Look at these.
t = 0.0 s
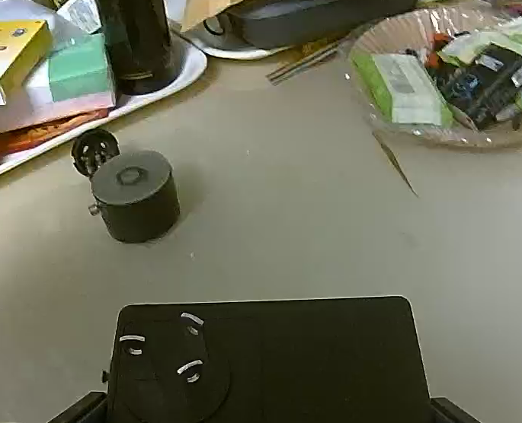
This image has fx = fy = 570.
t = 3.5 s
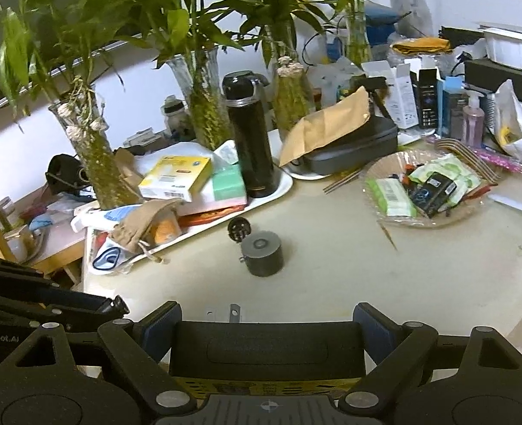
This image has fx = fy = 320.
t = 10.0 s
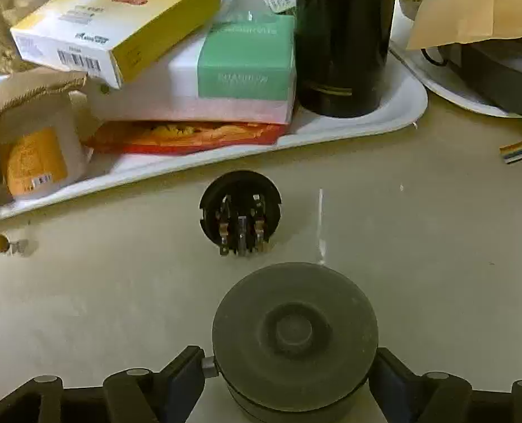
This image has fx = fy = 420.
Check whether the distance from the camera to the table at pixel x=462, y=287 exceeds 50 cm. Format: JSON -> {"answer": false}
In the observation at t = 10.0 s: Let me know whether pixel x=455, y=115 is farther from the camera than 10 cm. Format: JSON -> {"answer": true}
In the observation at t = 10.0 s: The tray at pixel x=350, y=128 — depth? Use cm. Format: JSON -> {"answer_cm": 25.0}
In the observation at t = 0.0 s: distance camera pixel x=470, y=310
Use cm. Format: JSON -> {"answer_cm": 32.4}
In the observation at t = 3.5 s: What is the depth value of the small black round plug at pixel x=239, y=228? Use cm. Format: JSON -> {"answer_cm": 52.6}
